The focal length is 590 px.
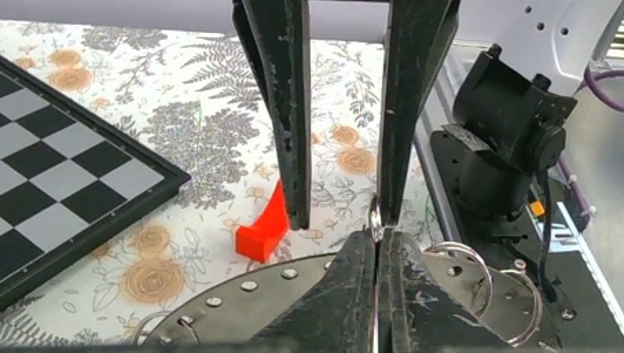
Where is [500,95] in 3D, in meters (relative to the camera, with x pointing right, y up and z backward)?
(0.145, 0.062, -0.438)

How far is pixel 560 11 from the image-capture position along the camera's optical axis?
0.403 m

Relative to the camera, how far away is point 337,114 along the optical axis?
0.632 m

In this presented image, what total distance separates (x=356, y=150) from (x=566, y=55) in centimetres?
23.7

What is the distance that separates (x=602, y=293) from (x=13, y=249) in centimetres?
45.5

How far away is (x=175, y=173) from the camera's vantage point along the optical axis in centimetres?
51.3

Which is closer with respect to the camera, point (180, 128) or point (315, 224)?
point (315, 224)

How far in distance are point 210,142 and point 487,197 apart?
26.4 centimetres

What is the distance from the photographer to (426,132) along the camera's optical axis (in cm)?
61.9

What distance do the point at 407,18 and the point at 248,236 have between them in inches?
13.95

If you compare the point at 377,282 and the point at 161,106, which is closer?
the point at 377,282

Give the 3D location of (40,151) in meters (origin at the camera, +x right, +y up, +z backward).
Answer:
(-0.221, 0.021, -0.520)

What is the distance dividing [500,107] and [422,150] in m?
0.161

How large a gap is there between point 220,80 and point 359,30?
0.209 m

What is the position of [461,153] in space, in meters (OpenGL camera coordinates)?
(0.150, 0.024, -0.580)

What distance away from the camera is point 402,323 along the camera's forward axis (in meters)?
0.085

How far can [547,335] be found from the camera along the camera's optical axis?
0.431 m

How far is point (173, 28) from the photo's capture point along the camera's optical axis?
752 millimetres

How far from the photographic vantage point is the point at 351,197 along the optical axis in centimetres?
54.0

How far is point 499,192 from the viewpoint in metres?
0.495

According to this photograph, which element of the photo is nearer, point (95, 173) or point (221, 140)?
point (95, 173)

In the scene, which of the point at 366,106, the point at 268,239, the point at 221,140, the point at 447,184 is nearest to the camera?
the point at 268,239

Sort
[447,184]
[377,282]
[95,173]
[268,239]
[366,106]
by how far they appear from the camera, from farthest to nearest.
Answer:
[366,106], [447,184], [95,173], [268,239], [377,282]
